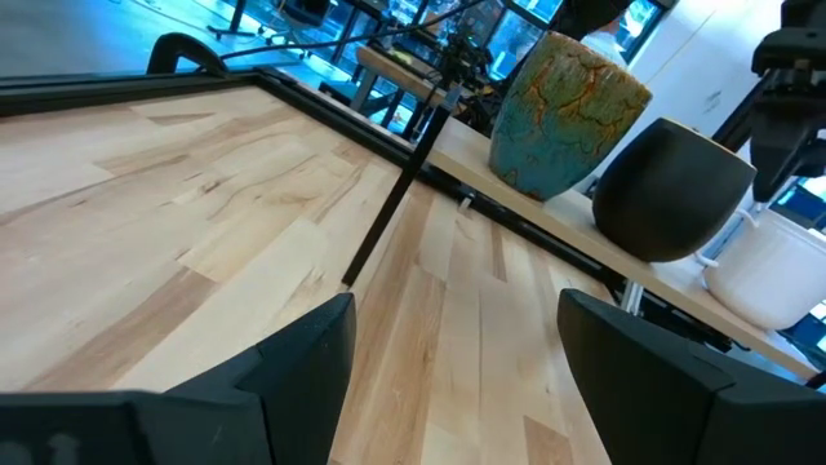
Question: Give me the fingertip distance to the white mug.
Answer: about 38.9 cm

